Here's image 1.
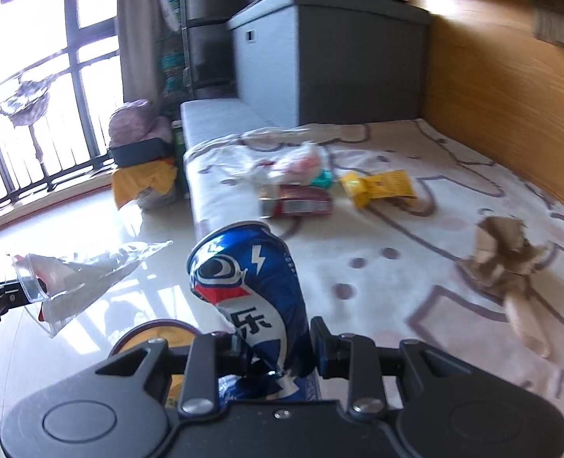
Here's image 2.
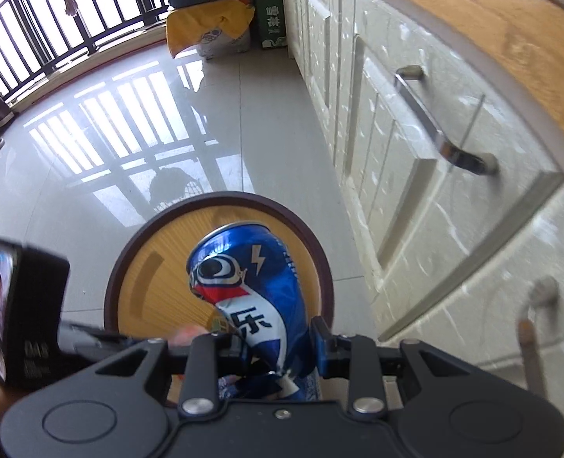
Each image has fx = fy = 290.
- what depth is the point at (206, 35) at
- Seen from the camera, the point at (206, 35) lies at a depth of 91.4 centimeters.
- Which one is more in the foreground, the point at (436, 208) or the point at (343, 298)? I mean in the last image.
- For the point at (436, 208) versus the point at (343, 298), closer to the camera is the point at (436, 208).
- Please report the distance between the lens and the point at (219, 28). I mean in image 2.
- Measured from the camera, the point at (219, 28) is 89.4 centimeters away.
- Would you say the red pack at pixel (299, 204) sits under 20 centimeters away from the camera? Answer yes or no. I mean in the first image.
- no
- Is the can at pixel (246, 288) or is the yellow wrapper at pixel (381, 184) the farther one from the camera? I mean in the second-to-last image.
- Between the can at pixel (246, 288) and the yellow wrapper at pixel (381, 184), the more distant from the lens is the yellow wrapper.
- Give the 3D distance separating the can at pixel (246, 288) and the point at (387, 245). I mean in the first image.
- The segment joining the can at pixel (246, 288) and the point at (387, 245) has a length of 25.2 centimeters.
